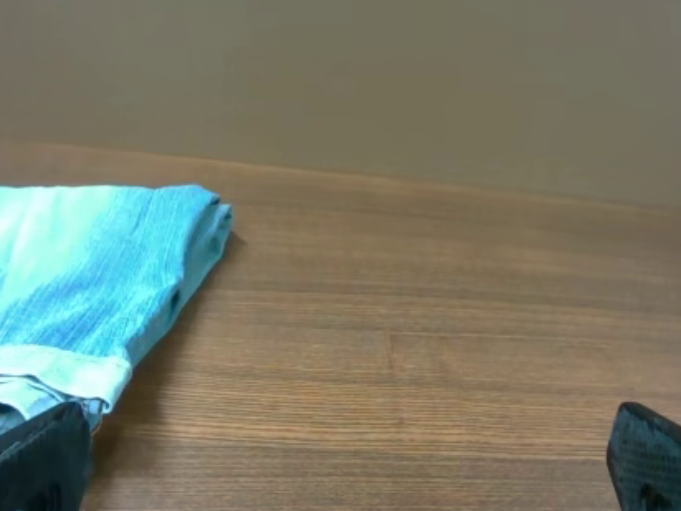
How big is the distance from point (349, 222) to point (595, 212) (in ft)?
1.008

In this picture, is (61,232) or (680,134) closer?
(61,232)

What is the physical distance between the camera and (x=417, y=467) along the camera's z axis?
0.294m

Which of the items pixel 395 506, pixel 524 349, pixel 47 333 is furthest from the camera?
pixel 524 349

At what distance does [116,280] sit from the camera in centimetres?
35.8

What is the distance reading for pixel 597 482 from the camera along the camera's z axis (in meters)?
0.300

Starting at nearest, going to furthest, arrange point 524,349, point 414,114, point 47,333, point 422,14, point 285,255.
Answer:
point 47,333 → point 524,349 → point 285,255 → point 422,14 → point 414,114

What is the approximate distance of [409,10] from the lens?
1.711 ft

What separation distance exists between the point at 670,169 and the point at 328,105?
0.420m

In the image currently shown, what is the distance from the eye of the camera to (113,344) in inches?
11.46

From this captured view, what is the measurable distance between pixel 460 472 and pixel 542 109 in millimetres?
433

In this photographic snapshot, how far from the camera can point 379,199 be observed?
570 millimetres

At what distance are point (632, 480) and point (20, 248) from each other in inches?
15.70

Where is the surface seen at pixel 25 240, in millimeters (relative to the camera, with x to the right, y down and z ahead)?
(-224, -11, 385)

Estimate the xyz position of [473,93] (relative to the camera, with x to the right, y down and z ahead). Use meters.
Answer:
(0.144, -0.175, 0.571)

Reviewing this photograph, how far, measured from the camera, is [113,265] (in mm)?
369

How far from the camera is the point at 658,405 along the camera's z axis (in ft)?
1.172

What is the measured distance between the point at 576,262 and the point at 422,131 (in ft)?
0.708

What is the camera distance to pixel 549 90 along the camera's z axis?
570 mm

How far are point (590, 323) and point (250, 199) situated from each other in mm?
329

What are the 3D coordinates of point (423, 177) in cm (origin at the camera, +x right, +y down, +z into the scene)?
(9.9, -9.2, 62.8)

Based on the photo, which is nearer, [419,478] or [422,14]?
[419,478]

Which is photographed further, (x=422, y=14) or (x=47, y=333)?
(x=422, y=14)
